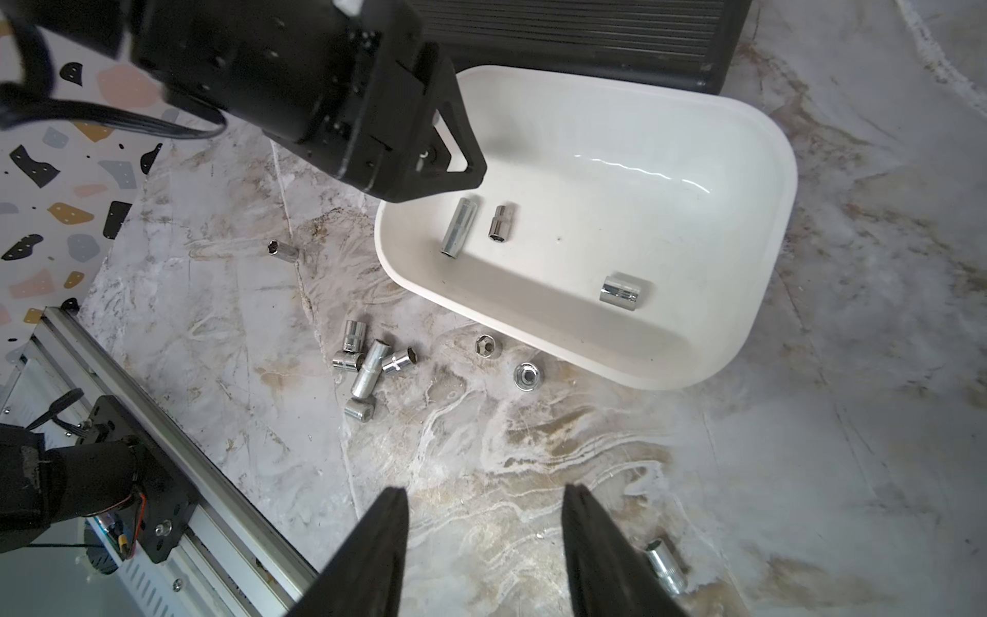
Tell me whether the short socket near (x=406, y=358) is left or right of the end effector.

left

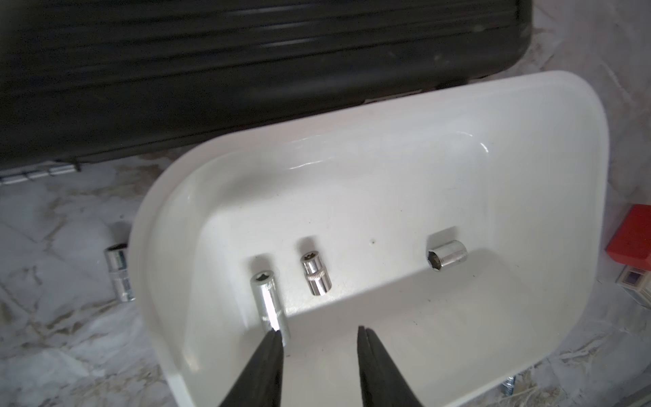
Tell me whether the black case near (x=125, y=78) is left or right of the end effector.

left

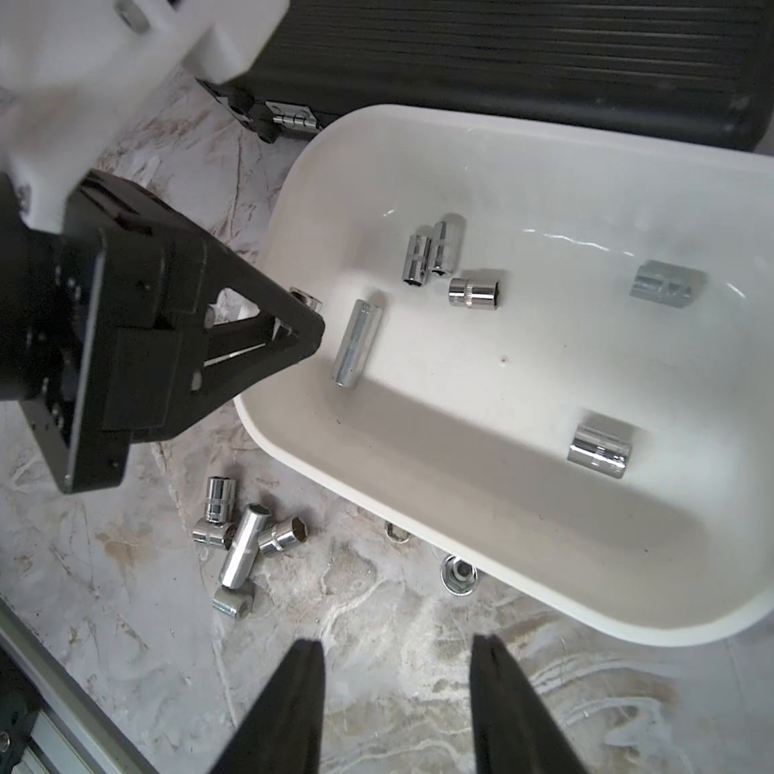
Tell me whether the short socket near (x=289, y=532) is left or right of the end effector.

left

